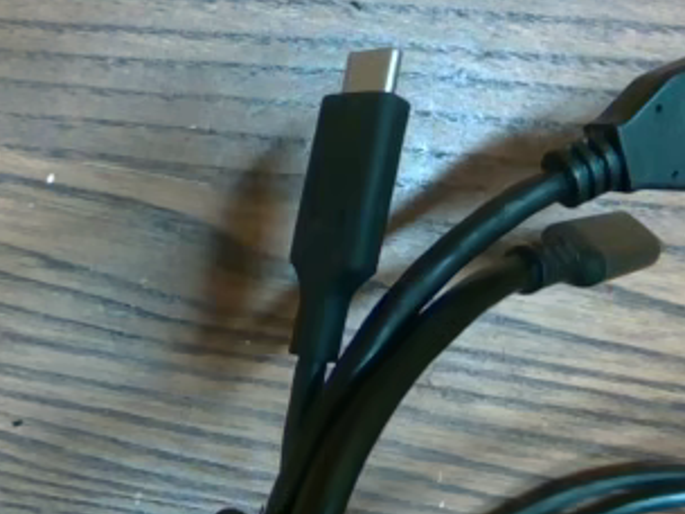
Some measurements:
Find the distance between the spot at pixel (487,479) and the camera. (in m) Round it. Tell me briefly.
The camera sees the spot at pixel (487,479) at a depth of 0.15 m.
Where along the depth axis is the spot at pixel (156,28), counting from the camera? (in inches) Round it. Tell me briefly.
The camera is separated from the spot at pixel (156,28) by 5 in.
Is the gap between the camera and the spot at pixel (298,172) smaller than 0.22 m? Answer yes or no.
yes
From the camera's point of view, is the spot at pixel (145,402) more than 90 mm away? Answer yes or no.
yes
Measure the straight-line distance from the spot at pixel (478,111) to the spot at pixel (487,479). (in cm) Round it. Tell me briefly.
From the spot at pixel (478,111) to the spot at pixel (487,479) it is 7 cm.
